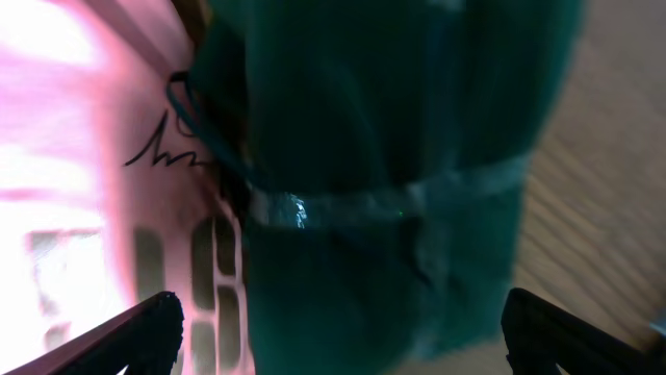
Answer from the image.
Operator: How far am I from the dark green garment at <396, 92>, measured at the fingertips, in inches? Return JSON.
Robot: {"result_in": 2.7}
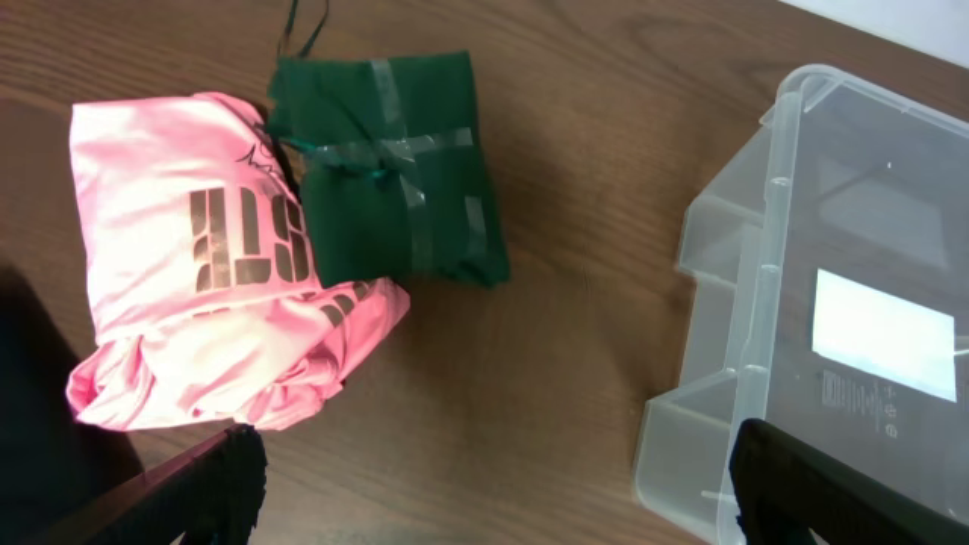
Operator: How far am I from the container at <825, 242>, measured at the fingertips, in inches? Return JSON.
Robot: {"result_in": 16.1}
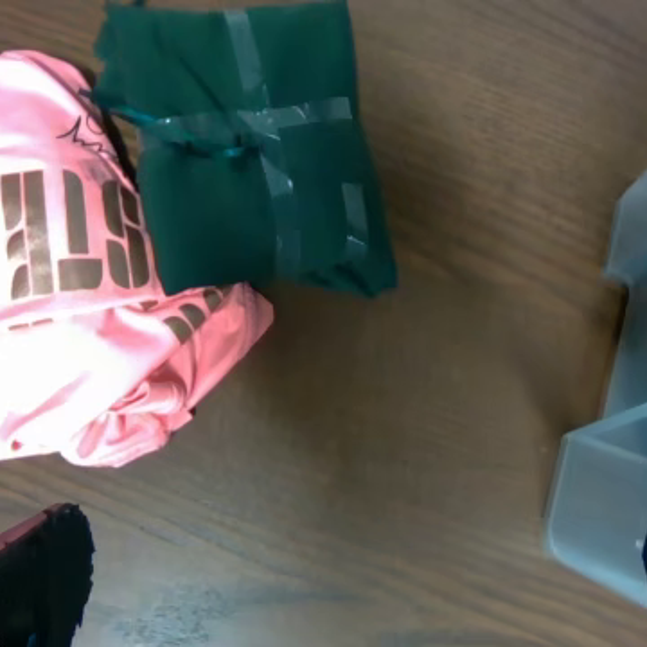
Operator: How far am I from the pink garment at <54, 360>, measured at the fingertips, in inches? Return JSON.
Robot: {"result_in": 8.5}
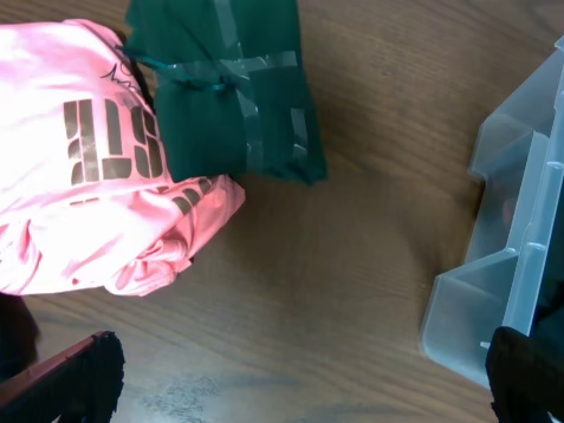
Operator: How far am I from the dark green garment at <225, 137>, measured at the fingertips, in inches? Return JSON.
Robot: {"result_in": 8.2}
